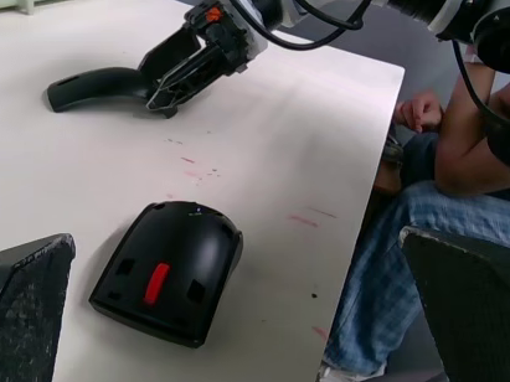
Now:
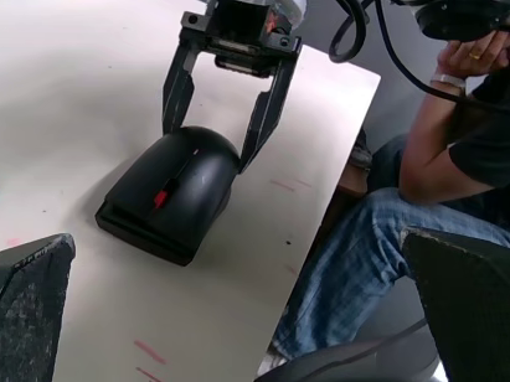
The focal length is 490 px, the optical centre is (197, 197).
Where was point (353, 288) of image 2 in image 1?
[395, 290]
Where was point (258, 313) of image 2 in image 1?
out of view
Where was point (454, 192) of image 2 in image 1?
[497, 183]
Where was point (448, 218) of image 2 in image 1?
[493, 210]
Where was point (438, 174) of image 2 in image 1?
[477, 165]
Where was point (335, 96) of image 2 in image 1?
[356, 99]
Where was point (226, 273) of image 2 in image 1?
[243, 348]
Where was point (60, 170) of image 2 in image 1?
hidden
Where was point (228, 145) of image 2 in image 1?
moved
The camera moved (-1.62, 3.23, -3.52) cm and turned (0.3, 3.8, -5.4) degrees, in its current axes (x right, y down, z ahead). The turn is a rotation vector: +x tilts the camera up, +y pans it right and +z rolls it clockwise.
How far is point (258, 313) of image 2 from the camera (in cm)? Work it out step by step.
In image 1: out of view, so can't triangulate
Depth ≈ 24.9 cm
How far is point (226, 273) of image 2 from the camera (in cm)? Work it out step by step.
In image 1: (243, 348)
Lens distortion: small
Corrected for the turn = (243, 348) rotated by (-0.3, -3.8, 5.4) degrees = (196, 352)
Shift in y = 352 - 273 = 79 px
Pixels from centre = 352 - 197 = 155 px
Depth = (focal length * move down - pixels from centre * move ahead) / shift = (490 * 3.23 - 155 * (-3.52)) / 79 = (1582.7 - (-545.6)) / 79 = 2128.3 / 79 = 26.9 cm
